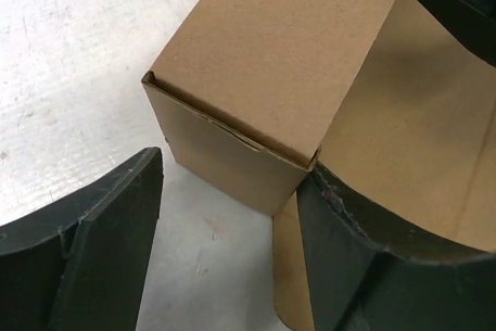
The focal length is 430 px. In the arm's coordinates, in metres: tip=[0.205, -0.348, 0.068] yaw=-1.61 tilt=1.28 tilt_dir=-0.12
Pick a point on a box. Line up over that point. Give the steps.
Box: pixel (255, 64)
Spot straight below the gripper: (227, 161)
Offset right in the image: about -0.004 m
Offset up in the image: about 0.014 m
Image right, in the arm's axes = (cos(yaw), sin(yaw)) = (cos(-1.61), sin(-1.61)) = (-0.039, -0.999)
Image up, in the arm's axes = (-sin(yaw), cos(yaw)) = (0.999, -0.039)
Move = offset right * image right + offset up * image up = -0.004 * (-0.039, -0.999) + 0.014 * (0.999, -0.039) = (0.014, 0.003) m
Goal = tip + move = (0.205, -0.348) + (0.014, 0.003) = (0.219, -0.345) m
Distance to move = sqrt(0.014^2 + 0.003^2) = 0.014 m
Lined up already (within 0.02 m)? 0.014 < 0.02, so yes
